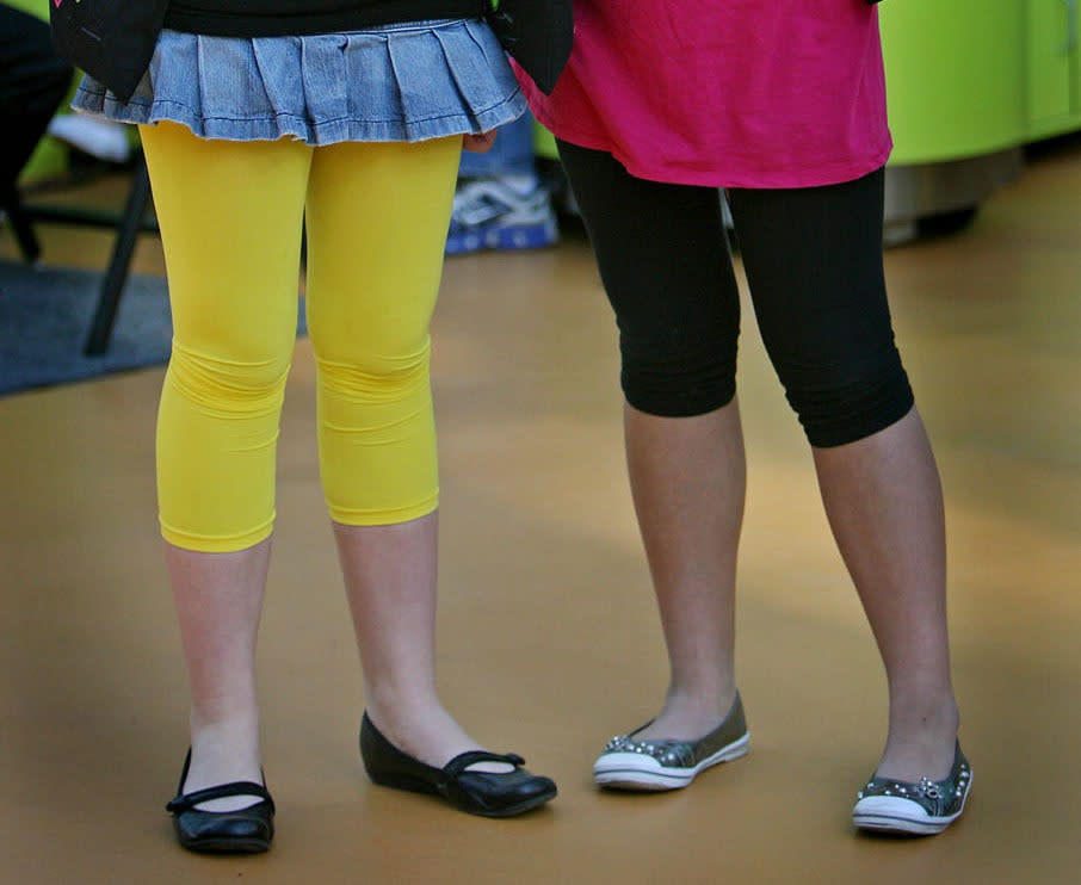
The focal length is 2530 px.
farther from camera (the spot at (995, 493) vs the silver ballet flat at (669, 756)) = the spot at (995, 493)
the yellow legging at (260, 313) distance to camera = 2.23 m
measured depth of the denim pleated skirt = 2.14 m
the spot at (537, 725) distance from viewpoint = 2.57 m
